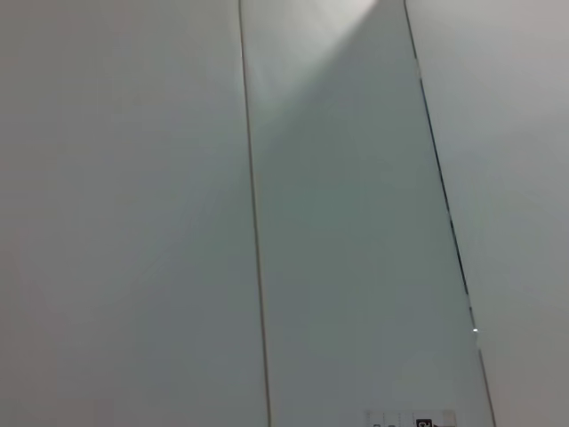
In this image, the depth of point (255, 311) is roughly 21.5 in.
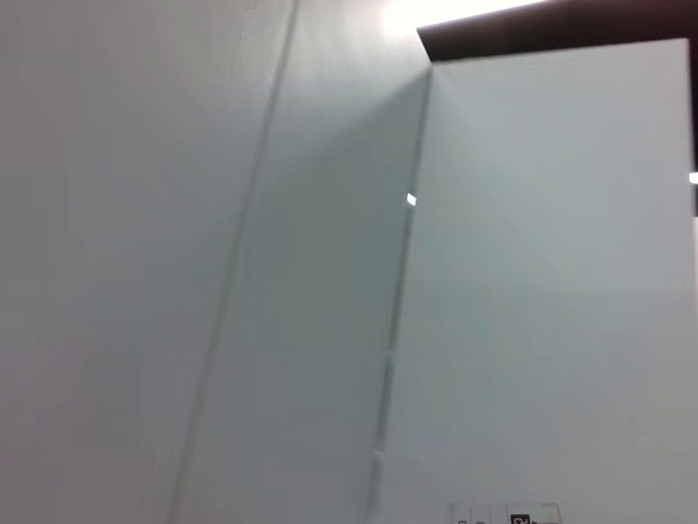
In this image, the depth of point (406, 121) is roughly 41.0 in.
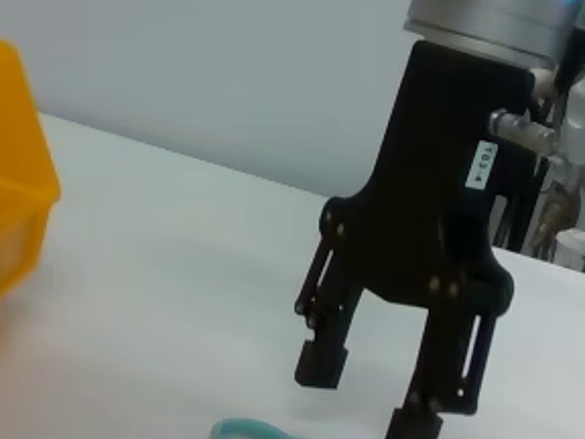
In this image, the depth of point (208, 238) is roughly 28.2 in.
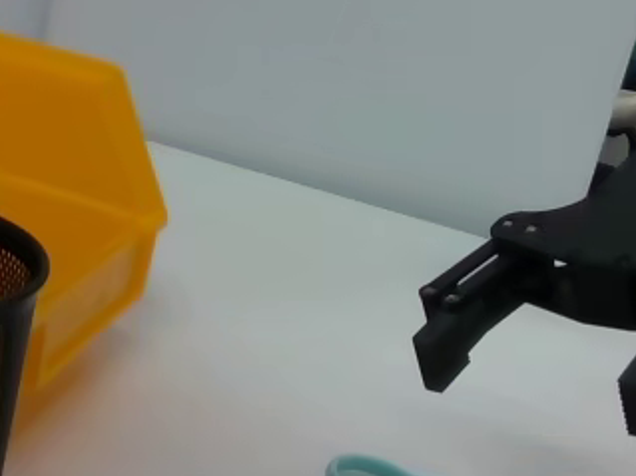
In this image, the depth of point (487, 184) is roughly 33.0 in.
